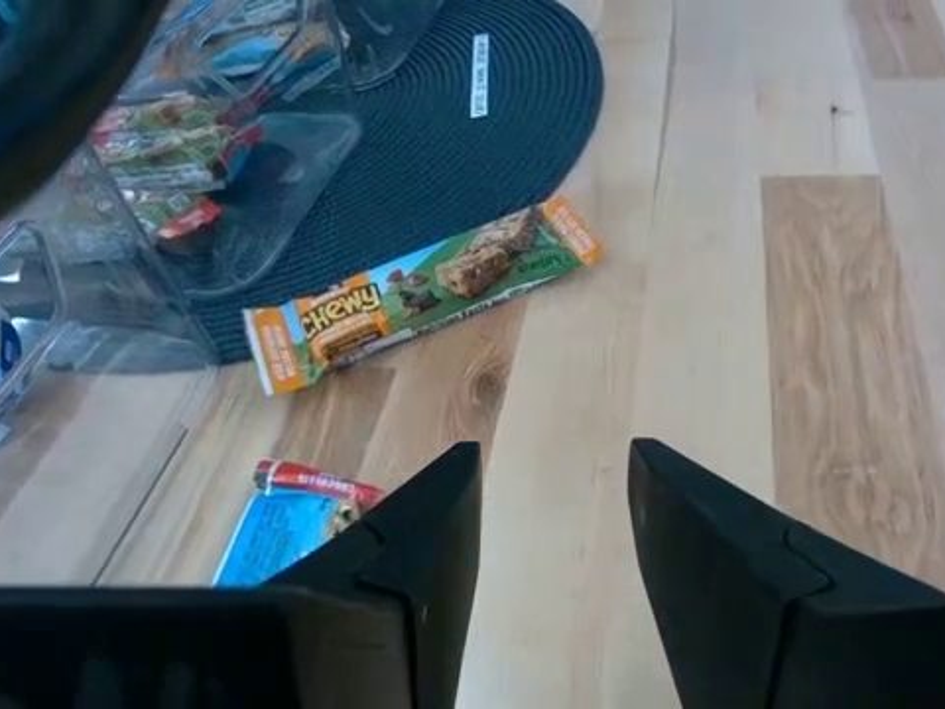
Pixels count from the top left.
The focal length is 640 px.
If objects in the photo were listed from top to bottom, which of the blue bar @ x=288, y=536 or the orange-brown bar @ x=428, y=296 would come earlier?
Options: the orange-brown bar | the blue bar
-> the orange-brown bar
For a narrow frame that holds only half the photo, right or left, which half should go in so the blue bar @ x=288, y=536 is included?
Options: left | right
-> left
